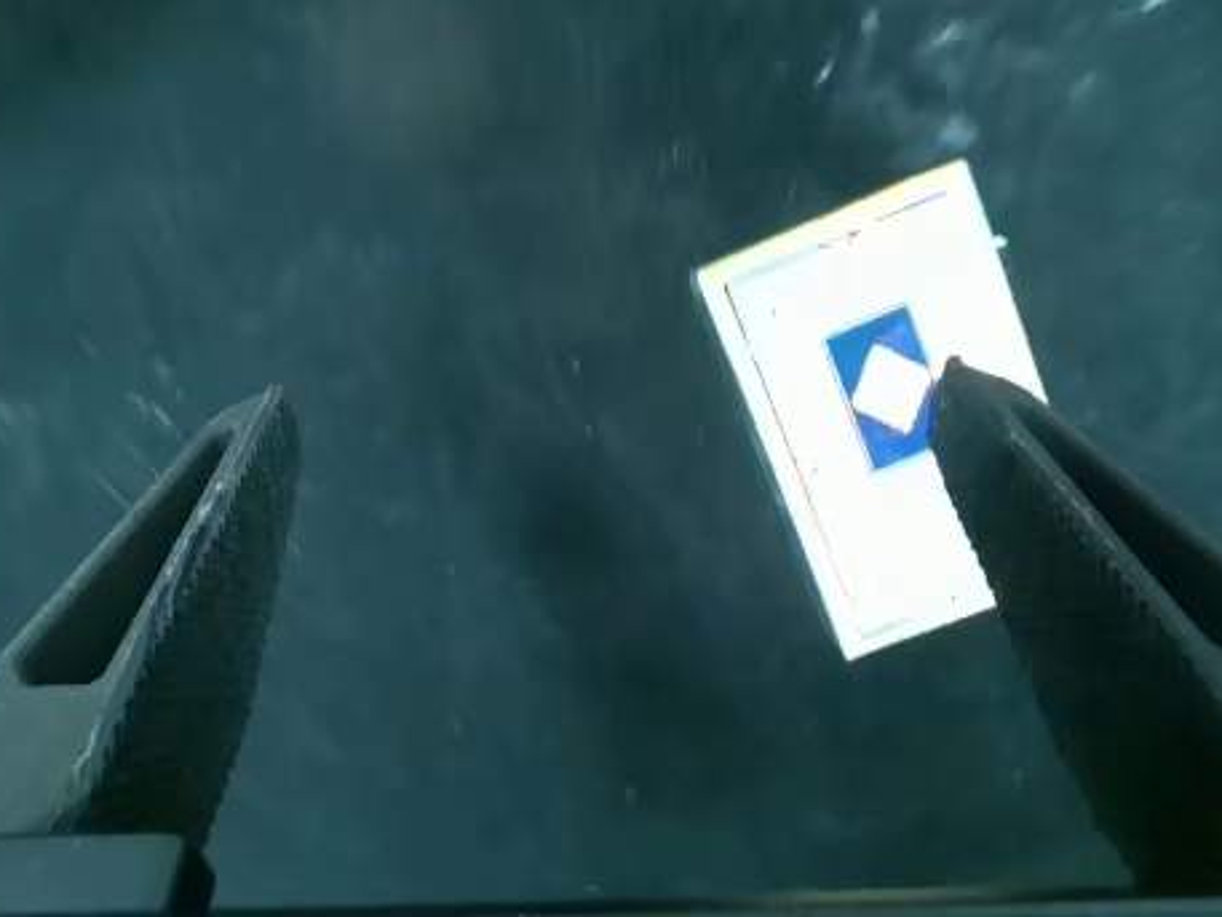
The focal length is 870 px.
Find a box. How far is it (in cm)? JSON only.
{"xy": [830, 517], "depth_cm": 19.5}
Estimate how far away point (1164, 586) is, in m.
0.085
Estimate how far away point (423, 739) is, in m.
0.223
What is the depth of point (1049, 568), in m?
0.094
